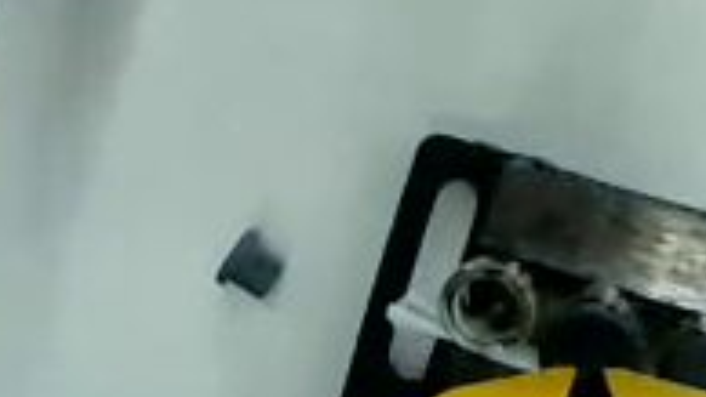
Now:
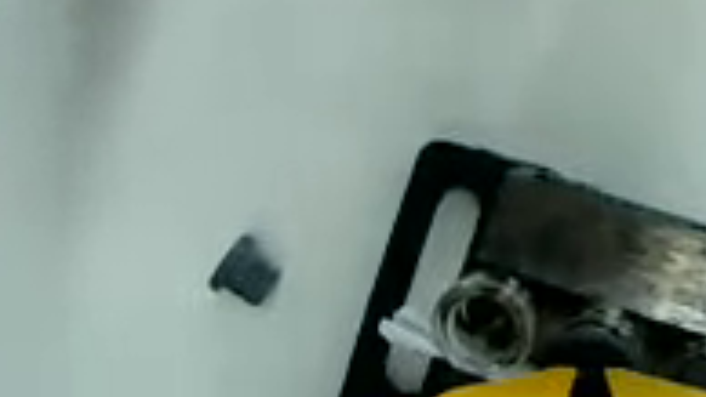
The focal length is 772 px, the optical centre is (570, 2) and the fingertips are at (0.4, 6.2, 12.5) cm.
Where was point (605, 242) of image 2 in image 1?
[600, 225]
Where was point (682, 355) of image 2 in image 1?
[676, 330]
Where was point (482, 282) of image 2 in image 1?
[484, 265]
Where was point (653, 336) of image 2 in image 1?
[649, 312]
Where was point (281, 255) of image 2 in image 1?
[286, 248]
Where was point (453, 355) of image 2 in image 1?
[459, 335]
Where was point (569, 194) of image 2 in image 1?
[564, 183]
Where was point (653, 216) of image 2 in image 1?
[643, 201]
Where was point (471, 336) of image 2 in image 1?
[473, 319]
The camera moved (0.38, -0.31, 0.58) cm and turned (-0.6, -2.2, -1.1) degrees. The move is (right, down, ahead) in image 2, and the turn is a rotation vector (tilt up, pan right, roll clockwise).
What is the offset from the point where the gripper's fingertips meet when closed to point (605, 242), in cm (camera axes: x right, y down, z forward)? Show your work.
In image 1: (600, 225)
Lens distortion: small
With the camera's turn undone = (600, 225) rotated by (0.6, 2.2, 1.1) degrees = (625, 218)
Parallax in y = 218 - 242 = -24 px
Pixels from centre = 218 - 2 = 216 px
Depth = (focal length * move down - pixels from centre * move ahead) / parallax = (772 * (-0.31) - 216 * 0.58) / (-24) = (-239.32 - 125.28) / (-24) = -364.6 / (-24) = 15.2 cm
Right of the camera: about 0.7 cm
Down from the camera: about 4.9 cm
Offset = (right, down, depth) - fingertips = (0.7, 4.9, 15.2) - (0.4, 6.2, 12.5) = (0.3, -1.3, 2.7) cm
If I closed now, would that point be between the fingertips? no
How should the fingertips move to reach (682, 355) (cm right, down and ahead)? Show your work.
In image 1: (676, 330)
Lens distortion: too large to triangulate
Depth by eye: about 13.8 cm
Right of the camera: about 2.2 cm
Down from the camera: about 6.8 cm
Offset = (right, down, depth) - fingertips = (2.2, 6.8, 13.8) - (0.4, 6.2, 12.5) = (1.8, 0.6, 1.3) cm
If I closed now, would that point be between the fingertips? maybe
